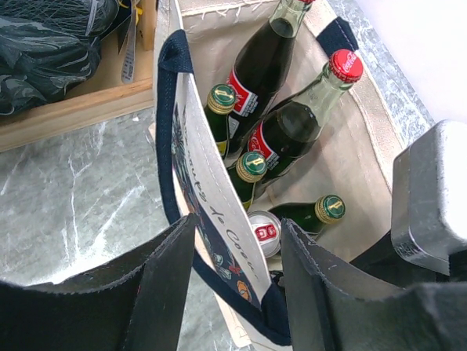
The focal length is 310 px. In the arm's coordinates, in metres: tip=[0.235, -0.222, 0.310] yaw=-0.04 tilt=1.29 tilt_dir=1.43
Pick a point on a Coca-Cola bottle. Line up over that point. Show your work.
Coca-Cola bottle: at (260, 70)
Where the gripper would land: (171, 280)
Error right in the image ~ 0.047 m
Error up in the image ~ 0.193 m
Image right, in the arm's axes = (cos(yaw), sin(yaw)) = (cos(-0.04), sin(-0.04)) = (0.999, -0.040)
Image up, in the arm's axes = (-sin(yaw), cos(yaw)) = (0.040, 0.999)
Move = error right * image right + error up * image up = 0.047 * (0.999, -0.040) + 0.193 * (0.040, 0.999) = (0.055, 0.191) m
New position = tip + move = (0.235, -0.222) + (0.055, 0.191) = (0.290, -0.031) m
Distance to move = sqrt(0.055**2 + 0.191**2) = 0.199 m
Lined up before the move (within 0.02 m)? 0.199 >= 0.02, so no
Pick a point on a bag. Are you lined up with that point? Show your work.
Bag: at (363, 143)
Where the gripper would land: (171, 280)
Error right in the image ~ 0.151 m
Error up in the image ~ 0.119 m
Image right, in the arm's axes = (cos(yaw), sin(yaw)) = (cos(-0.04), sin(-0.04)) = (0.999, -0.040)
Image up, in the arm's axes = (-sin(yaw), cos(yaw)) = (0.040, 0.999)
Move = error right * image right + error up * image up = 0.151 * (0.999, -0.040) + 0.119 * (0.040, 0.999) = (0.156, 0.113) m
New position = tip + move = (0.235, -0.222) + (0.156, 0.113) = (0.391, -0.109) m
Distance to move = sqrt(0.156**2 + 0.113**2) = 0.193 m
Lined up (within 0.02 m)? 0.193 >= 0.02, so no
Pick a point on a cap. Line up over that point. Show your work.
Cap: at (345, 64)
Where the gripper would land: (171, 280)
Error right in the image ~ 0.083 m
Error up in the image ~ 0.133 m
Image right, in the arm's axes = (cos(yaw), sin(yaw)) = (cos(-0.04), sin(-0.04)) = (0.999, -0.040)
Image up, in the arm's axes = (-sin(yaw), cos(yaw)) = (0.040, 0.999)
Move = error right * image right + error up * image up = 0.083 * (0.999, -0.040) + 0.133 * (0.040, 0.999) = (0.088, 0.130) m
New position = tip + move = (0.235, -0.222) + (0.088, 0.130) = (0.323, -0.092) m
Distance to move = sqrt(0.088**2 + 0.130**2) = 0.157 m
Lined up before the move (within 0.02 m)? 0.157 >= 0.02, so no
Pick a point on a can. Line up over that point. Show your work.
Can: at (265, 224)
Where the gripper would land: (171, 280)
Error right in the image ~ 0.079 m
Error up in the image ~ 0.049 m
Image right, in the arm's axes = (cos(yaw), sin(yaw)) = (cos(-0.04), sin(-0.04)) = (0.999, -0.040)
Image up, in the arm's axes = (-sin(yaw), cos(yaw)) = (0.040, 0.999)
Move = error right * image right + error up * image up = 0.079 * (0.999, -0.040) + 0.049 * (0.040, 0.999) = (0.081, 0.046) m
New position = tip + move = (0.235, -0.222) + (0.081, 0.046) = (0.316, -0.176) m
Distance to move = sqrt(0.081**2 + 0.046**2) = 0.093 m
Lined up before the move (within 0.02 m)? 0.093 >= 0.02, so no
